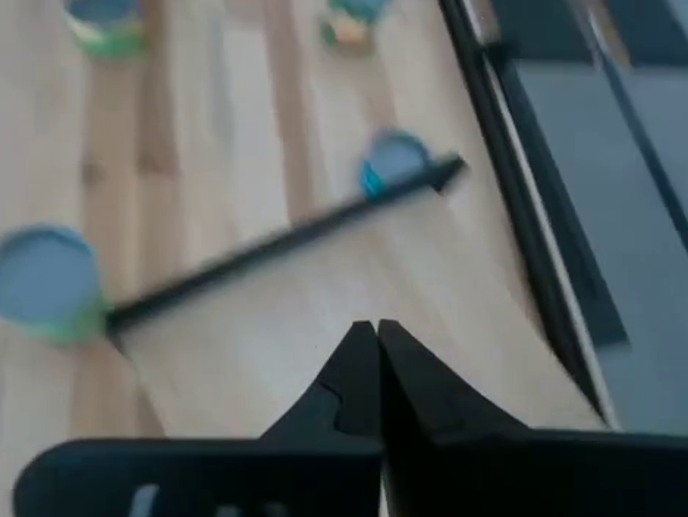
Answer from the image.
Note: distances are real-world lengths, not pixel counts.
Euclidean the spot at <201, 345>–the spot at <94, 364>: 16.8 cm.
distance from the spot at <547, 171> to the spot at <247, 379>: 43.6 cm.
distance the spot at <69, 49> to the spot at <329, 178>: 28.1 cm.
lens-to-spot at <547, 171> distance: 53.4 cm.
the spot at <69, 49> camera distance: 44.8 cm.
